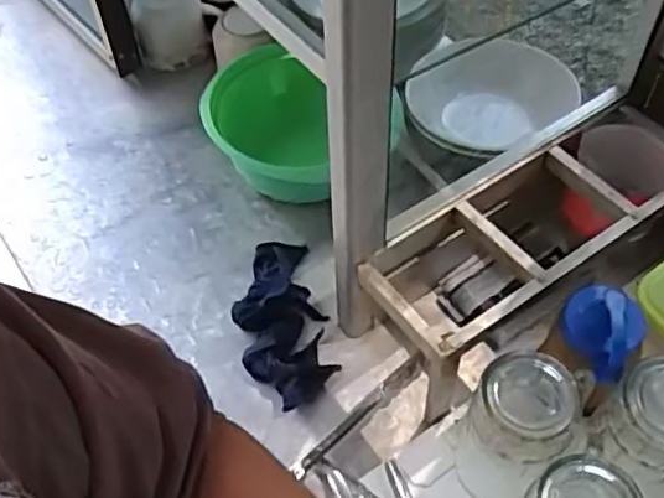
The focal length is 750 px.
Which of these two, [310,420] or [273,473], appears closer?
[273,473]

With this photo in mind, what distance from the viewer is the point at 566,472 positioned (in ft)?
1.55

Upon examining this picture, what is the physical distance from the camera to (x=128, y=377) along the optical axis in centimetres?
37.0

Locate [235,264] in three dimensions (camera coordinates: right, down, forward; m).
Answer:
(-0.096, 0.016, 0.748)

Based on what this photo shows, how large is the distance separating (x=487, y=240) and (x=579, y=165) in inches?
4.39

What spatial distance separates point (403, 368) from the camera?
64.6 cm

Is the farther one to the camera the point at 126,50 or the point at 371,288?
the point at 126,50

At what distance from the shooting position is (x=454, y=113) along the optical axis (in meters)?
0.78

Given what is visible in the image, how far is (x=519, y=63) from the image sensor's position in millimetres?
773

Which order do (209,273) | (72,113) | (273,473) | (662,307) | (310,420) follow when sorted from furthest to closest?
(72,113), (209,273), (310,420), (662,307), (273,473)

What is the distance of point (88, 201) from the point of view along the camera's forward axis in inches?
30.62

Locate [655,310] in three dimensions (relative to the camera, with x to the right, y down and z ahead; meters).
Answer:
(0.239, 0.045, 0.555)

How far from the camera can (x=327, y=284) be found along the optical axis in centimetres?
71.5

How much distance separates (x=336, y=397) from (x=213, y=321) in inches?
5.32

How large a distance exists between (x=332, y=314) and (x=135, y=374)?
338 millimetres

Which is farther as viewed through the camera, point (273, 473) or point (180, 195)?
point (180, 195)

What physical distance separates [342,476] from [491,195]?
26.4 cm

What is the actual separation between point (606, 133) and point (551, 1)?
0.27 m

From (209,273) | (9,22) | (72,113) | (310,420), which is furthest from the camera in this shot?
(9,22)

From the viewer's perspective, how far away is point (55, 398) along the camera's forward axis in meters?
0.30

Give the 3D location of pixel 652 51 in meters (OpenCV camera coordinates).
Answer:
(0.278, -0.172, 0.652)

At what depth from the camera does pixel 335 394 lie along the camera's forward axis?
64.7 centimetres

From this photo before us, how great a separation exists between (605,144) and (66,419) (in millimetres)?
541
